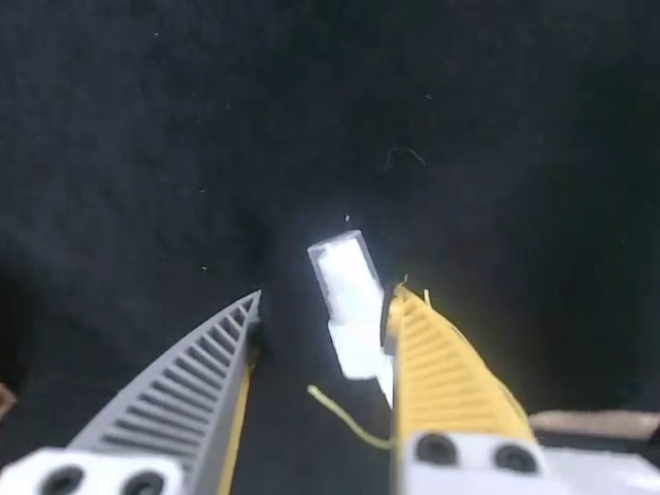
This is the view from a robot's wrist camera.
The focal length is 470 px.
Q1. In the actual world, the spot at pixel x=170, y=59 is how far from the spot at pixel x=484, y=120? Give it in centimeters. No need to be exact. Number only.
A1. 11

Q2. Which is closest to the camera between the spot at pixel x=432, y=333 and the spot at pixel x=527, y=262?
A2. spot at pixel x=432, y=333

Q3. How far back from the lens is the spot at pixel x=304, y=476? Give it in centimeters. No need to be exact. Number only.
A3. 16

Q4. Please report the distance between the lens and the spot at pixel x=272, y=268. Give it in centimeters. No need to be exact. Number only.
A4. 16

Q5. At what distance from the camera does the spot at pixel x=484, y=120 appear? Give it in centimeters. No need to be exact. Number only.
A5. 17

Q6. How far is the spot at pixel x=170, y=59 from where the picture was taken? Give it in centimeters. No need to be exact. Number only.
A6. 16

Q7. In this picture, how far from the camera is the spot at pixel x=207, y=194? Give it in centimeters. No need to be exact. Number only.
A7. 16

